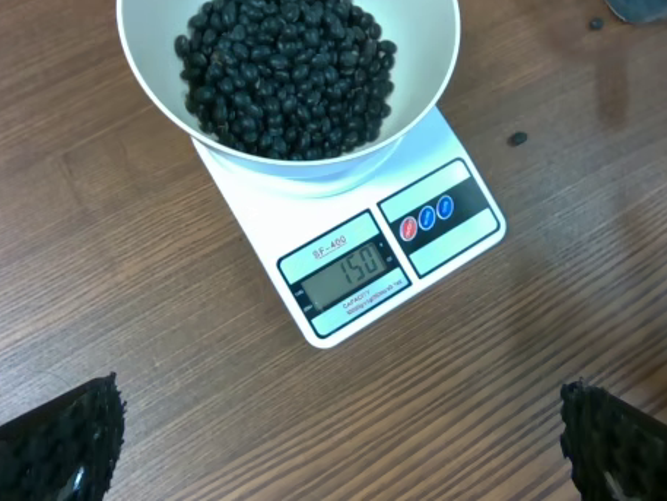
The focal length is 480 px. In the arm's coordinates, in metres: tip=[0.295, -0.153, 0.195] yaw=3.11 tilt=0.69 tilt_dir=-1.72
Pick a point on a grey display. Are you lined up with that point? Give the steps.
Grey display: at (359, 266)
Going straight down, the gripper lands at: (317, 367)
Offset right in the picture ≈ 0.024 m
Offset up in the picture ≈ 0.062 m
Picture right, in the arm's axes = (cos(yaw), sin(yaw)) = (cos(3.11), sin(3.11)) = (-1.000, 0.032)
Picture up, in the arm's axes = (-sin(yaw), cos(yaw)) = (-0.032, -1.000)
Move = offset right × picture right + offset up × picture up = 0.024 × (-1.000, 0.032) + 0.062 × (-0.032, -1.000) = (-0.026, -0.061) m
New position = tip + move = (0.295, -0.153) + (-0.026, -0.061) = (0.269, -0.214) m
Distance to move = √((-0.026)² + (-0.061)²) = 0.066 m
Lined up (within 0.02 m)? 0.066 ≥ 0.02, so no
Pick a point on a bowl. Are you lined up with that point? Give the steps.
Bowl: at (412, 3)
Going straight down, the gripper lands at: (317, 367)
Offset right in the picture ≈ 0.047 m
Offset up in the picture ≈ 0.208 m
Picture right, in the arm's axes = (cos(yaw), sin(yaw)) = (cos(3.11), sin(3.11)) = (-1.000, 0.032)
Picture up, in the arm's axes = (-sin(yaw), cos(yaw)) = (-0.032, -1.000)
Move = offset right × picture right + offset up × picture up = 0.047 × (-1.000, 0.032) + 0.208 × (-0.032, -1.000) = (-0.054, -0.206) m
New position = tip + move = (0.295, -0.153) + (-0.054, -0.206) = (0.241, -0.359) m
Distance to move = √((-0.054)² + (-0.206)²) = 0.213 m
Lined up (within 0.02 m)? 0.213 ≥ 0.02, so no
